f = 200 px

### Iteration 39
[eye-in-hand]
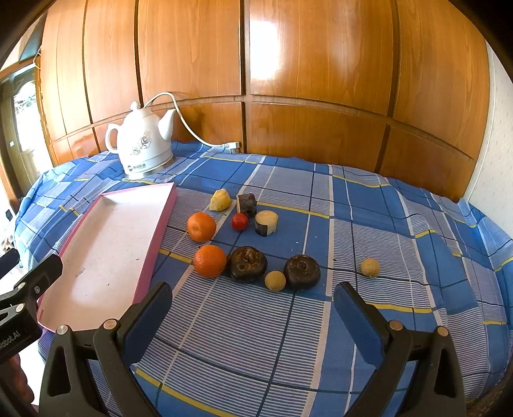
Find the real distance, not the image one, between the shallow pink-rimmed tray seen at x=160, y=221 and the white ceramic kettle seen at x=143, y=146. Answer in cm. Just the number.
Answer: 25.9
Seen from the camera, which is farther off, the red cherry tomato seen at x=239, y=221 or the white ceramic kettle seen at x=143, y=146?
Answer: white ceramic kettle
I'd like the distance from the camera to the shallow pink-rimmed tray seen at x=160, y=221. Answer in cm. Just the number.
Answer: 27.0
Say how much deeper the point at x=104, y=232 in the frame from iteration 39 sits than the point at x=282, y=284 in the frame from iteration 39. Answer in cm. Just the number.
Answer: 7.4
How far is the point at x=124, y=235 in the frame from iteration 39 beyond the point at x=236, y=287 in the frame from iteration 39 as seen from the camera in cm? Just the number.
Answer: 5.6

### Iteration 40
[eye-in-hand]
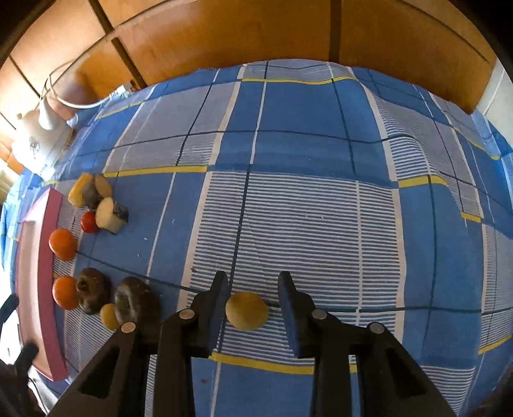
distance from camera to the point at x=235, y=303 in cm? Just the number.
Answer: 11.4
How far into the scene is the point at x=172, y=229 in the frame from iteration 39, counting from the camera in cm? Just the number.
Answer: 29.5
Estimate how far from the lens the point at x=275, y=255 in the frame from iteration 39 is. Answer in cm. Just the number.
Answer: 26.2
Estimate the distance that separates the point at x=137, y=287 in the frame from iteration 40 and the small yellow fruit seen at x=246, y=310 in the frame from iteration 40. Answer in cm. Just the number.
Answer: 8.6
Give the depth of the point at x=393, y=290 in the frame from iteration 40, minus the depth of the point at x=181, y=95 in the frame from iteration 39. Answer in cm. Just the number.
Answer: -36.2
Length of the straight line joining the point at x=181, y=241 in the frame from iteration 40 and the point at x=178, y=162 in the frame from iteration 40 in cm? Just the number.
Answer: 8.6
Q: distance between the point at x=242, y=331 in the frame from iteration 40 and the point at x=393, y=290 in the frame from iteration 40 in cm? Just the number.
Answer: 11.8
